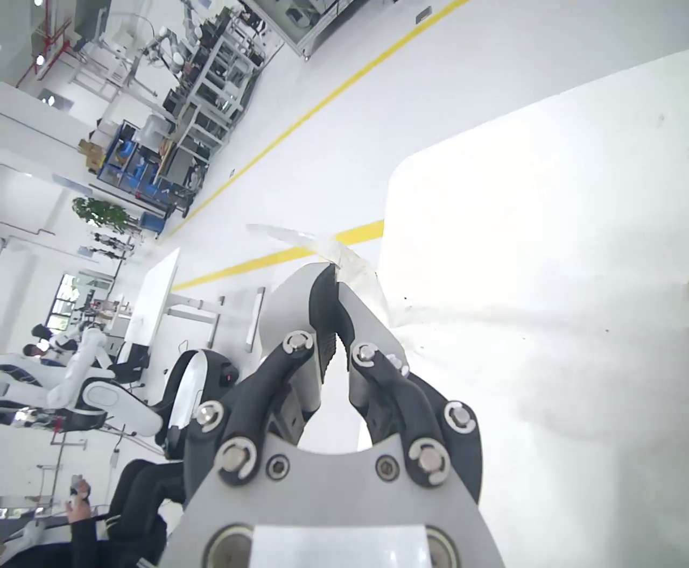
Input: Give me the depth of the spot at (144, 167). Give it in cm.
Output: Somewhere near 450.6 centimeters.
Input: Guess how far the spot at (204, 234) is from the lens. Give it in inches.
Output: About 133.8 inches from the camera.
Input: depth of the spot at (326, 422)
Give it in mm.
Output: About 1185 millimeters.
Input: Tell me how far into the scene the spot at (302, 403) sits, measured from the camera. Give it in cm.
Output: About 9.8 centimeters.
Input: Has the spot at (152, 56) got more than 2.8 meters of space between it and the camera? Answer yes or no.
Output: Yes
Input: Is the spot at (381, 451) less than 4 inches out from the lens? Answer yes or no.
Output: Yes
